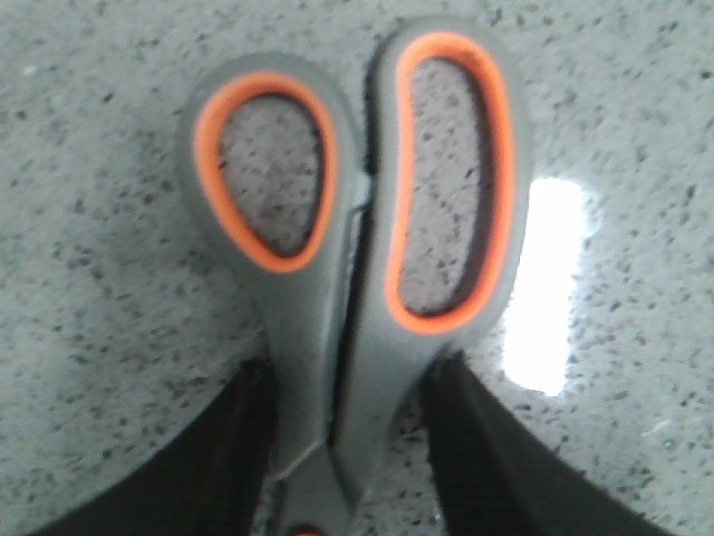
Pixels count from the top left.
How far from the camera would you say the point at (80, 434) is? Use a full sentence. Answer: The camera sees the point at (80, 434) at a depth of 12.7 centimetres.
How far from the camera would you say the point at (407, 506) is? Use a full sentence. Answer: The camera sees the point at (407, 506) at a depth of 12.5 centimetres.
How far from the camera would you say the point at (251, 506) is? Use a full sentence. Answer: The camera sees the point at (251, 506) at a depth of 9.4 centimetres.
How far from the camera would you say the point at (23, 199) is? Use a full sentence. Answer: The camera sees the point at (23, 199) at a depth of 12.7 centimetres.
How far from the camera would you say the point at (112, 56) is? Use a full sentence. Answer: The camera sees the point at (112, 56) at a depth of 12.7 centimetres.
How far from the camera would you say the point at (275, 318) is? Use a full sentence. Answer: The camera sees the point at (275, 318) at a depth of 11.5 centimetres.
